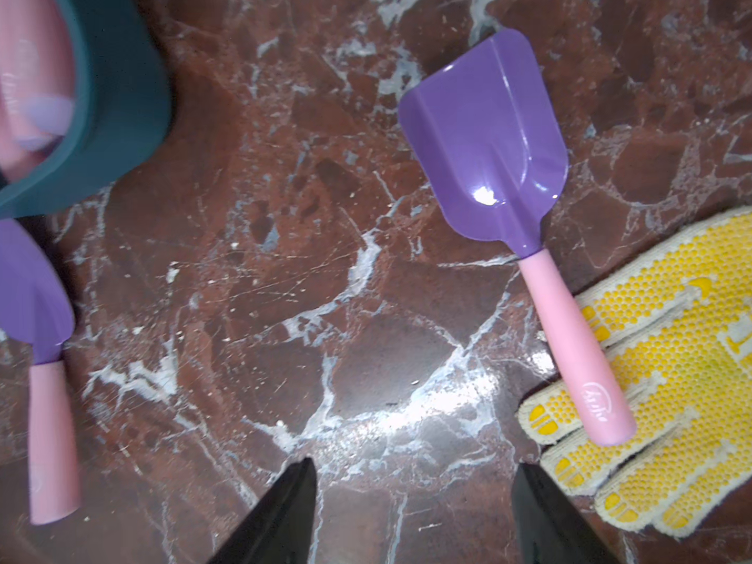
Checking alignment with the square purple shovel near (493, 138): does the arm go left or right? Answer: right
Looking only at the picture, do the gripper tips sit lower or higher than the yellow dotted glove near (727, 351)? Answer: lower
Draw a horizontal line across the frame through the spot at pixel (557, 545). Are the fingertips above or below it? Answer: above
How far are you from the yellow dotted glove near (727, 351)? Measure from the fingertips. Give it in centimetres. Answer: 19.5 centimetres
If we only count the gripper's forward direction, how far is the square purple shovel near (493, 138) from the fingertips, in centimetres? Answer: 13.3 centimetres
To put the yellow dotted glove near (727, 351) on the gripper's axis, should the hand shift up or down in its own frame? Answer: down
